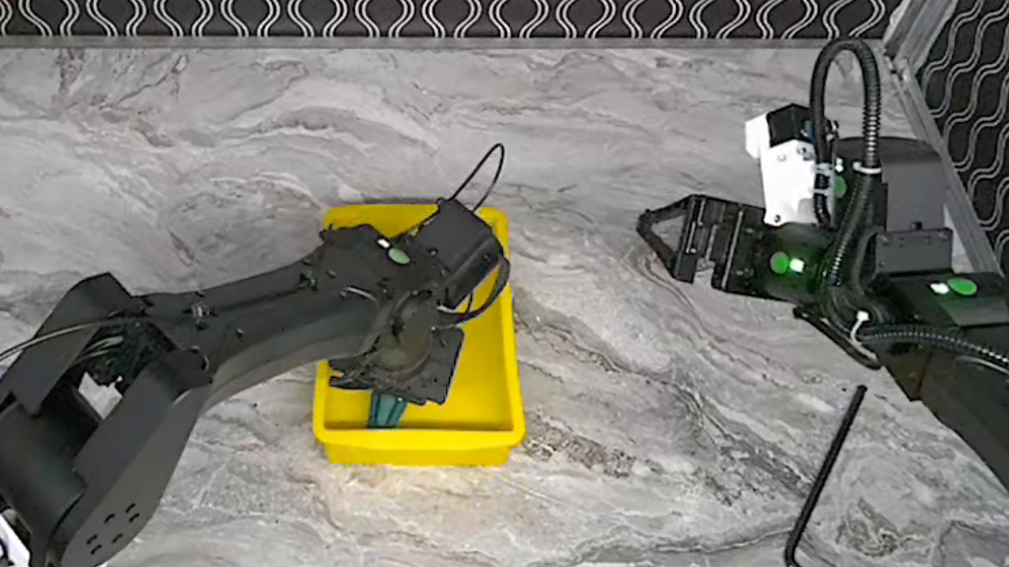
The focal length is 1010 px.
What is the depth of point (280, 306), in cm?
59.2
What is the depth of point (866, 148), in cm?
63.7
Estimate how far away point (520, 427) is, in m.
0.850
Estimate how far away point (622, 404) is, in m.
0.943
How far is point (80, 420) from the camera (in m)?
0.529
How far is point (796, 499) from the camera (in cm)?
88.7
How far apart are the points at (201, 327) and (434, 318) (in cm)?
21.9
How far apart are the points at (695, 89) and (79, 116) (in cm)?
71.8
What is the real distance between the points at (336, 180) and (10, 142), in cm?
37.3
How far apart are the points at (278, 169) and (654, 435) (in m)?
0.472
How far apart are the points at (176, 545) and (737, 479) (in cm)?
49.4
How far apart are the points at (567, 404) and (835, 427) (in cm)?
24.3
